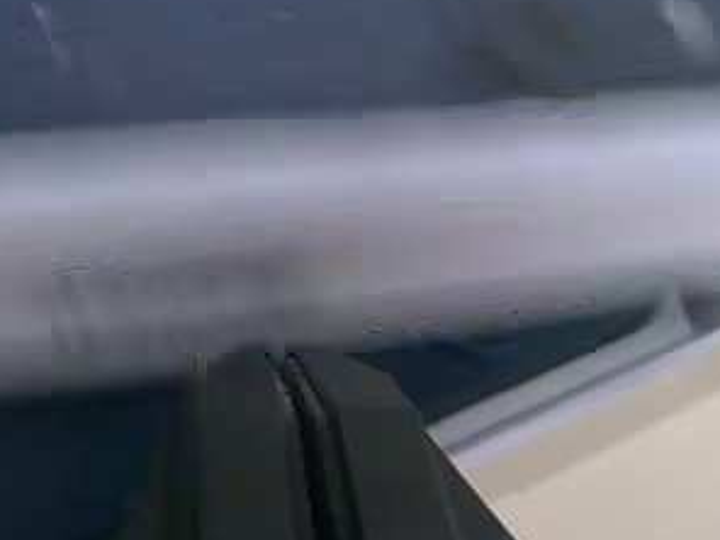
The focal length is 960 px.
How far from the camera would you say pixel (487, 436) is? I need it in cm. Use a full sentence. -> In this image, the depth of pixel (487, 436) is roughly 11.9 cm.
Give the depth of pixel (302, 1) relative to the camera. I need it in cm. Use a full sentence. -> The distance between the lens and pixel (302, 1) is 10.3 cm.
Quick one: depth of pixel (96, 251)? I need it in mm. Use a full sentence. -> Measured from the camera, pixel (96, 251) is 85 mm away.
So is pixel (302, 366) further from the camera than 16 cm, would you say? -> no
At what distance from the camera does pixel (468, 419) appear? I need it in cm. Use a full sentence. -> The camera sees pixel (468, 419) at a depth of 11.7 cm.
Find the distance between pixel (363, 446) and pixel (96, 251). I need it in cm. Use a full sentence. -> Measured point to point, pixel (363, 446) and pixel (96, 251) are 3.1 cm apart.
